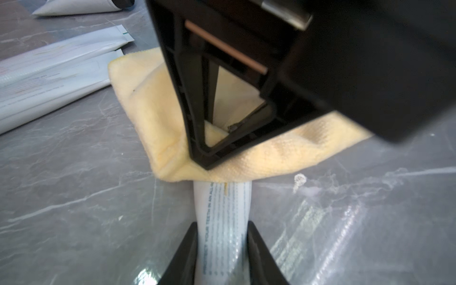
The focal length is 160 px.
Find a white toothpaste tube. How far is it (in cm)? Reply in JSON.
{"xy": [38, 88], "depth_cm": 14.8}
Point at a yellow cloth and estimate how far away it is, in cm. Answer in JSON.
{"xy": [295, 150], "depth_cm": 8.8}
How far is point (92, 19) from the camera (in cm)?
22.9
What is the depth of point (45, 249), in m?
0.106
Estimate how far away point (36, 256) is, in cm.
10.5
